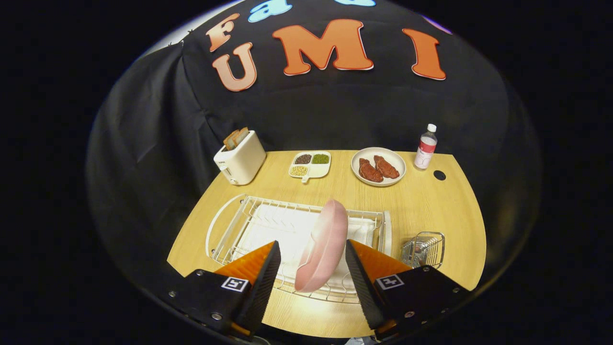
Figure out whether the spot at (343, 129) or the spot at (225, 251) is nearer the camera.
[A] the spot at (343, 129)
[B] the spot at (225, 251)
B
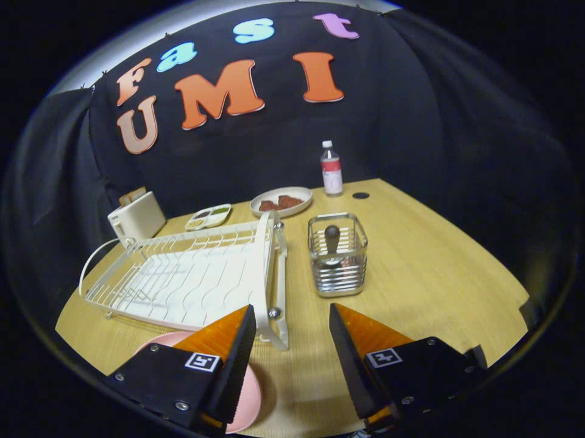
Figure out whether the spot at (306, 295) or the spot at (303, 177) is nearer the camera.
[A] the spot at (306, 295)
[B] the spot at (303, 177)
A
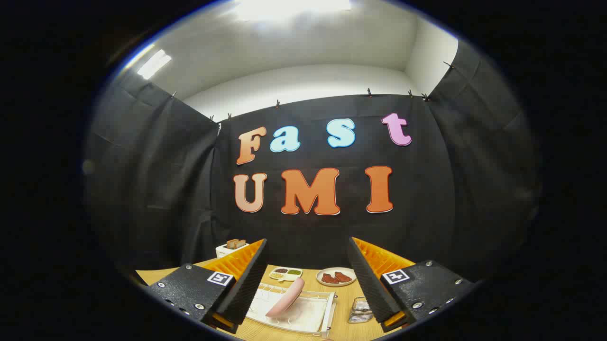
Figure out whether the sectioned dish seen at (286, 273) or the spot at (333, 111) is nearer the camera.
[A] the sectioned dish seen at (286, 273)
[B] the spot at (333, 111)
A
